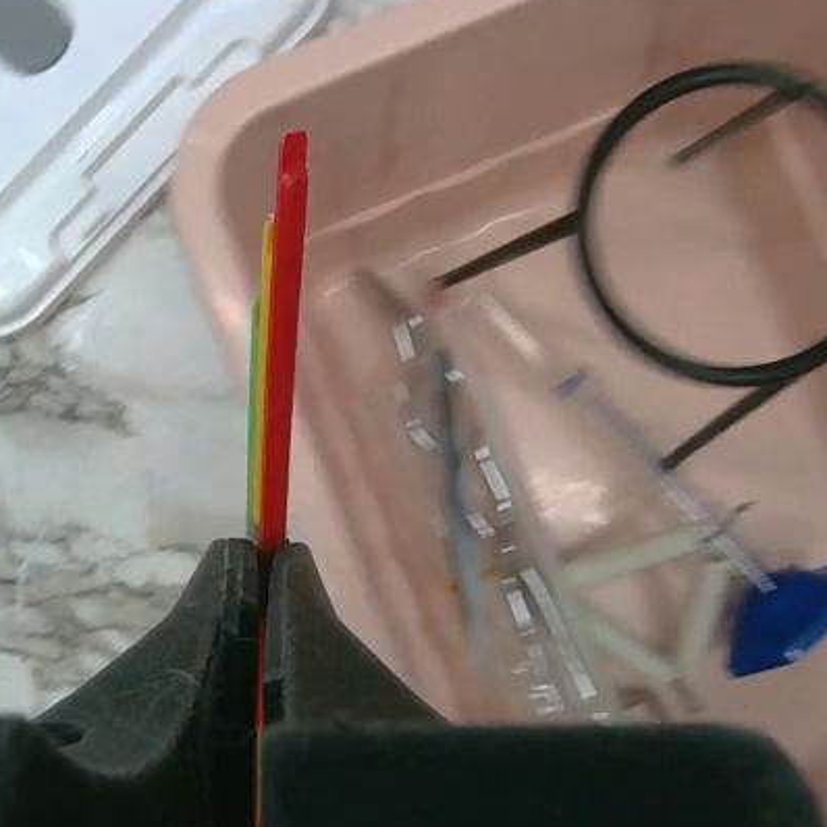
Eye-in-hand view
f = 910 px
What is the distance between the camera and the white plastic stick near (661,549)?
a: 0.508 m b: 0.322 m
b
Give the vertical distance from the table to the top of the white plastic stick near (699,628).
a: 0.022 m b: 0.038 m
a
